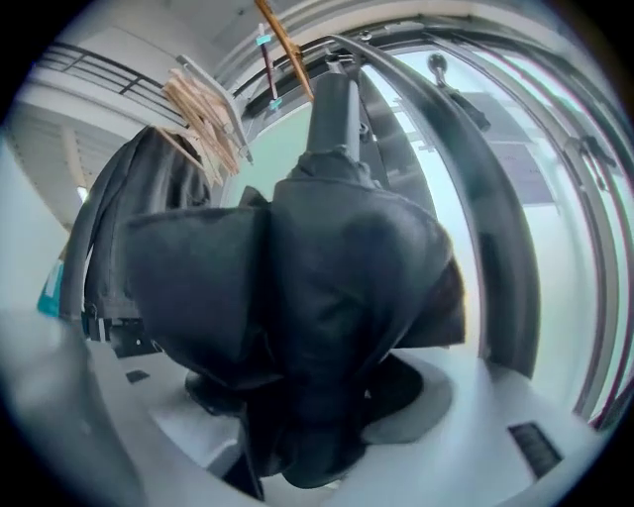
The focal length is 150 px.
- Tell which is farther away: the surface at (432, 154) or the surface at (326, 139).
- the surface at (432, 154)
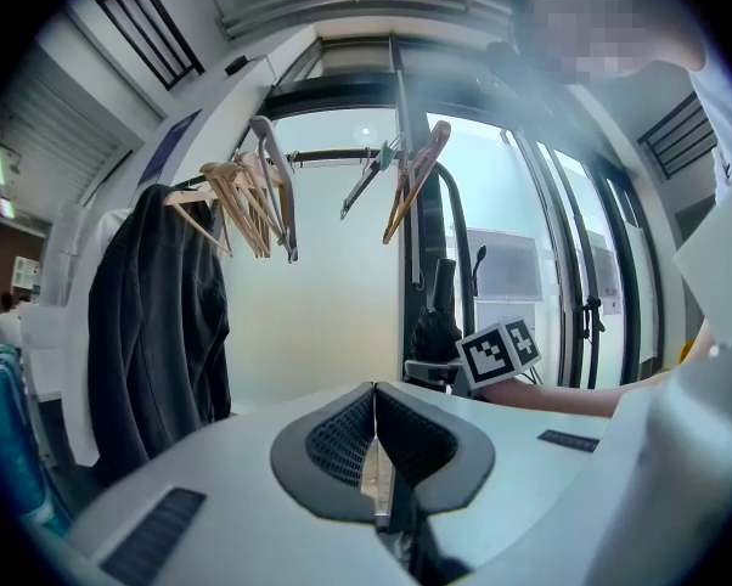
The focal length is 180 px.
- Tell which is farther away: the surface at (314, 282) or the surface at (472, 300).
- the surface at (314, 282)
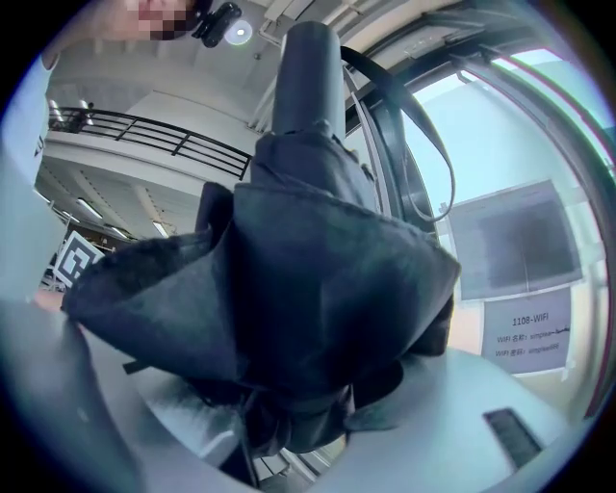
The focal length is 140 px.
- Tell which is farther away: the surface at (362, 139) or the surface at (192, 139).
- the surface at (192, 139)
